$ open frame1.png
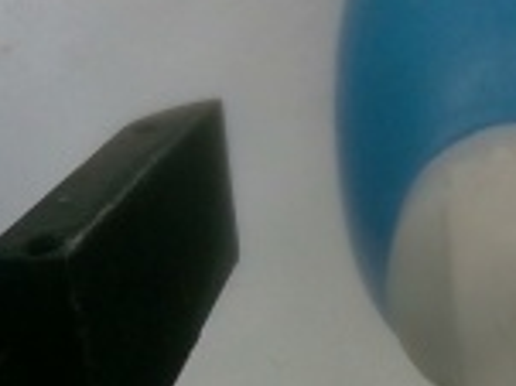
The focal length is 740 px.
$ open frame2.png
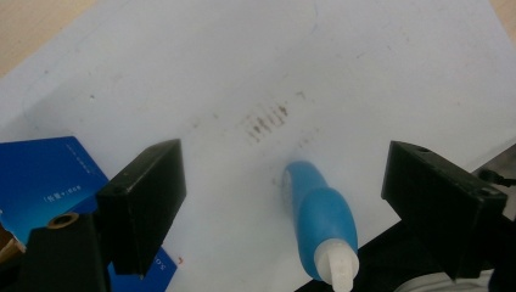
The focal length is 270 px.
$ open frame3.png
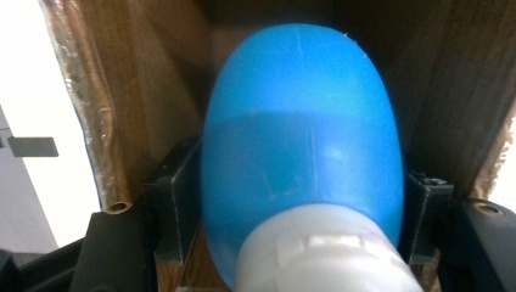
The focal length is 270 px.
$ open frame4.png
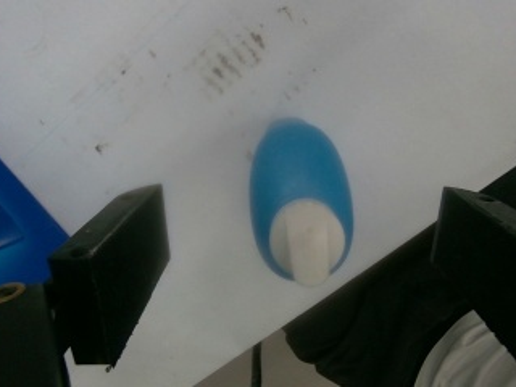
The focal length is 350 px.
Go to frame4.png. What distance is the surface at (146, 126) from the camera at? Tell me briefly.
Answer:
About 33.0 cm from the camera.
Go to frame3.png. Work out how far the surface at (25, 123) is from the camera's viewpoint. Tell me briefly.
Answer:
Roughly 25.2 cm.
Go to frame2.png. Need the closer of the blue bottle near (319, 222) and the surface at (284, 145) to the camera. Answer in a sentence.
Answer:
The blue bottle near (319, 222) is closer to the camera.
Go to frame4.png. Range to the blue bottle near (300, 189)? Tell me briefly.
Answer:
About 16.5 cm from the camera.
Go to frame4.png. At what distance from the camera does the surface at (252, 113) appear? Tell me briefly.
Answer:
Maybe 32.3 cm.
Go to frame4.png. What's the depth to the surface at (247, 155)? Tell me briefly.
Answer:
Looks like 33.2 cm.
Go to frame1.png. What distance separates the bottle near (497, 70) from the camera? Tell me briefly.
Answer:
Somewhere near 9.1 cm.
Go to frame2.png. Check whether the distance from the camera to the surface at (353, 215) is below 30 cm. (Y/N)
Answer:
N
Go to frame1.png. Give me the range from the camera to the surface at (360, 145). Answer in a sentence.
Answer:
I'd say 10.8 cm.
